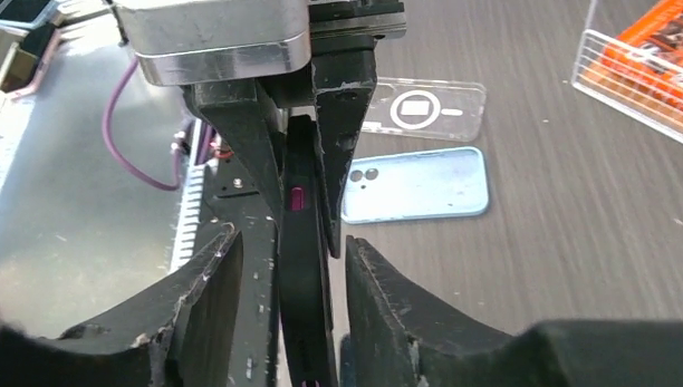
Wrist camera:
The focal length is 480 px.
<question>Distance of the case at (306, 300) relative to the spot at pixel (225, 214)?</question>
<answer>Approx. 45.3 cm.</answer>
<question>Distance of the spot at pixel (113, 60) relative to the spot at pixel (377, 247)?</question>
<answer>Approx. 57.7 cm.</answer>
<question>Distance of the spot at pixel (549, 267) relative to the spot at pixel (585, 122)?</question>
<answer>Approx. 16.4 cm.</answer>
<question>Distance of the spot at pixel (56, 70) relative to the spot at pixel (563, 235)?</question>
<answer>Approx. 83.3 cm.</answer>
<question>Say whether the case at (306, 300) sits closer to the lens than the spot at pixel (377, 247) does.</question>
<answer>Yes.</answer>
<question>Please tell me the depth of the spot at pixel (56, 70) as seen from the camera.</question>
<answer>Approx. 81.2 cm.</answer>
